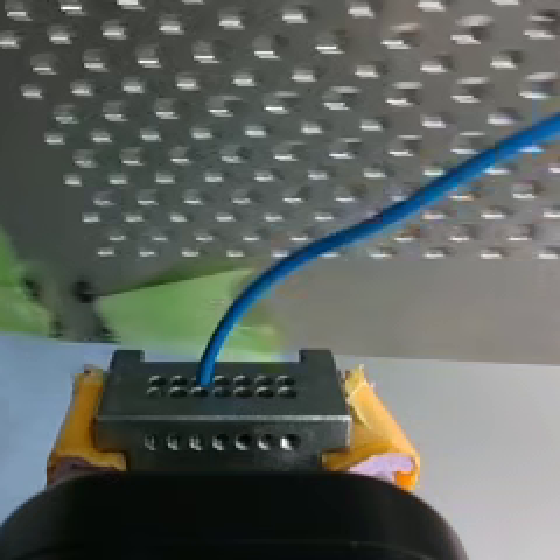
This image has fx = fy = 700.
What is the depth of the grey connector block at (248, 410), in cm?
11.1
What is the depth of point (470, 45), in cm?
21.2
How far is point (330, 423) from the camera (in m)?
0.110
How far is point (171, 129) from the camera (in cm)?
25.8
